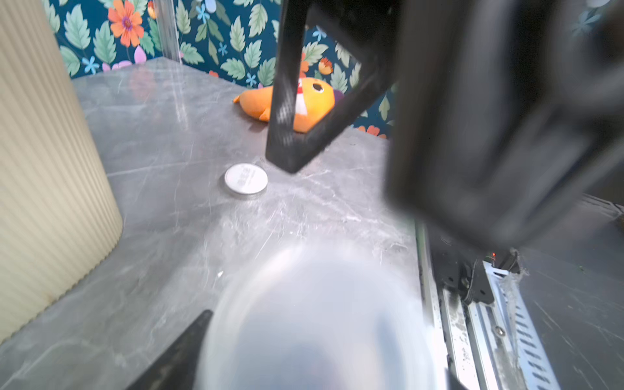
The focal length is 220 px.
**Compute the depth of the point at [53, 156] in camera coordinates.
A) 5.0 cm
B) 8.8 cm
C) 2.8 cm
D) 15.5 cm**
D) 15.5 cm

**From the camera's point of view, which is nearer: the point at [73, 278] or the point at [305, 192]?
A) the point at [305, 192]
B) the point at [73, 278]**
B) the point at [73, 278]

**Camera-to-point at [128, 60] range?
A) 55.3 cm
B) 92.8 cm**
A) 55.3 cm

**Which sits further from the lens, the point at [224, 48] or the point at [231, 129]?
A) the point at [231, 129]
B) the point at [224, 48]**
B) the point at [224, 48]

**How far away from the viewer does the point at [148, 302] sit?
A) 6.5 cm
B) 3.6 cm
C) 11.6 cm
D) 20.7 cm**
D) 20.7 cm

